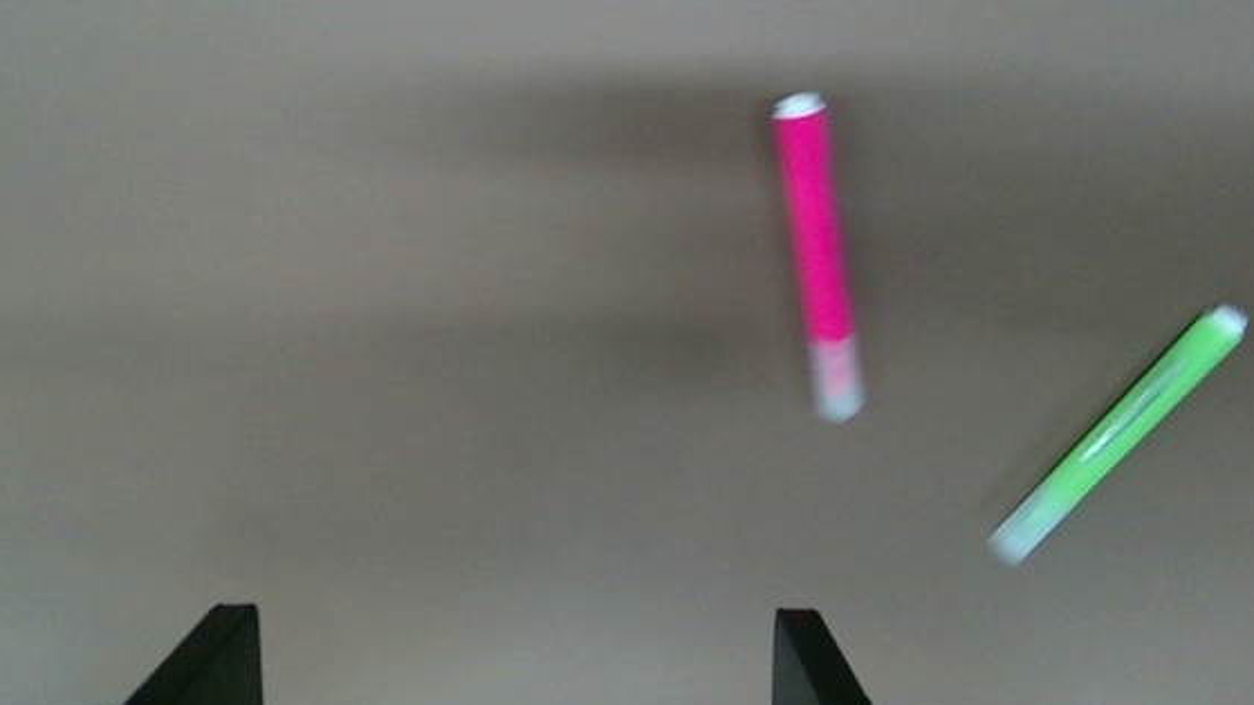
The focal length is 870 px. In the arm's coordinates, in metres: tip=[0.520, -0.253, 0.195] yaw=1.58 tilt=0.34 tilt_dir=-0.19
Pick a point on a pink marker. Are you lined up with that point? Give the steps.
Pink marker: pixel (804, 142)
Where the gripper would land: (581, 245)
Offset right in the picture ≈ 0.081 m
Offset up in the picture ≈ 0.044 m
Picture right, in the arm's axes = (cos(yaw), sin(yaw)) = (cos(1.58), sin(1.58)) = (-0.009, 1.000)
Picture up, in the arm's axes = (-sin(yaw), cos(yaw)) = (-1.000, -0.009)
Move = offset right · picture right + offset up · picture up = 0.081 · (-0.009, 1.000) + 0.044 · (-1.000, -0.009) = (-0.045, 0.081) m
Target = tip + move = (0.520, -0.253) + (-0.045, 0.081) = (0.475, -0.172) m
Distance to move = √((-0.045)² + 0.081²) = 0.093 m
Lined up (within 0.02 m)? 0.093 ≥ 0.02, so no
